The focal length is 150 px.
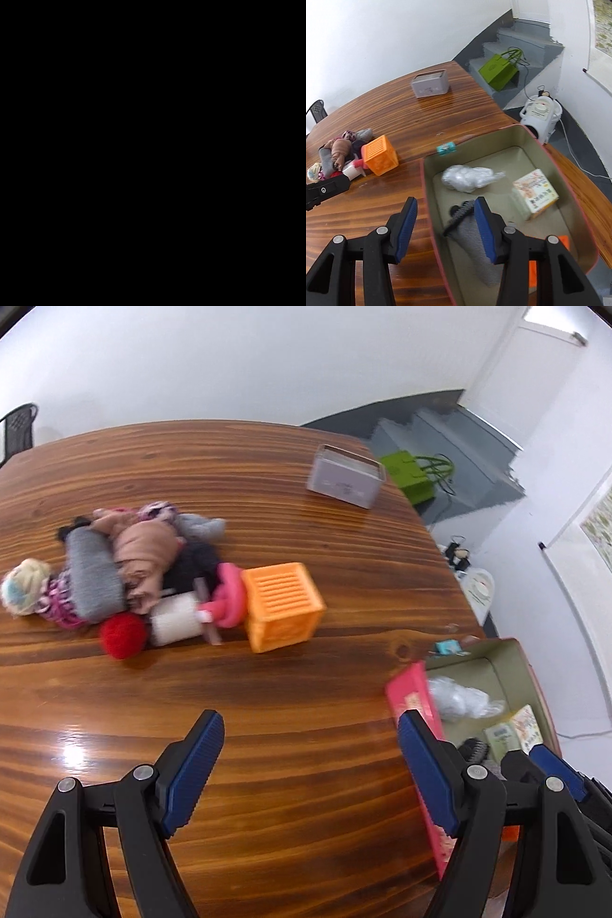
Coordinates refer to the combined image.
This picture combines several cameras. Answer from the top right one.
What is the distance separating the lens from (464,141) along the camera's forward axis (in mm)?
231

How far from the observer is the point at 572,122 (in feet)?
3.294

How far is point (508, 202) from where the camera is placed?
217mm

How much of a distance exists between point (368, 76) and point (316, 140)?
1.496m

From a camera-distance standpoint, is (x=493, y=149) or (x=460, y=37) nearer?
(x=493, y=149)

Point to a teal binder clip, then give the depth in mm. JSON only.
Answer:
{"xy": [446, 148], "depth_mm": 225}

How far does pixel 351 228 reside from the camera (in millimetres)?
221

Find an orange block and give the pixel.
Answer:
[564,241]

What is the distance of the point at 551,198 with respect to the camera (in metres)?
0.161

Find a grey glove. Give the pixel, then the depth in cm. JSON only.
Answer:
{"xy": [473, 231], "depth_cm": 15.4}

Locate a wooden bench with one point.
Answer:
[598, 216]

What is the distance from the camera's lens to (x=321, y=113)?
1.363 m

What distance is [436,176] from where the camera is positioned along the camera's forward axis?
10.37 inches

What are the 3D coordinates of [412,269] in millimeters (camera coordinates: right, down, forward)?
(-64, 171, 170)

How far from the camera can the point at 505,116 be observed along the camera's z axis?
1.124 ft

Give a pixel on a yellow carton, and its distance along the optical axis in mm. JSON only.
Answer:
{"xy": [536, 191], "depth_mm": 173}

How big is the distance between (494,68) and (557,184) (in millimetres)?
1111

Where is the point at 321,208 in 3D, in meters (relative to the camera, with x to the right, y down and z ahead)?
(-0.359, 0.142, 0.259)

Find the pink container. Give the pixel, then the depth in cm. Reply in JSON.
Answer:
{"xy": [560, 213], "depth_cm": 18.3}

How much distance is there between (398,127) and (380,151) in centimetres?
13.7

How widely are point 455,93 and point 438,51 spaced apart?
152.7 cm

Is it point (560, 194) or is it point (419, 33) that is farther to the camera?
point (419, 33)

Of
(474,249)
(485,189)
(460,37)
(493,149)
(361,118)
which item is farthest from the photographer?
(460,37)
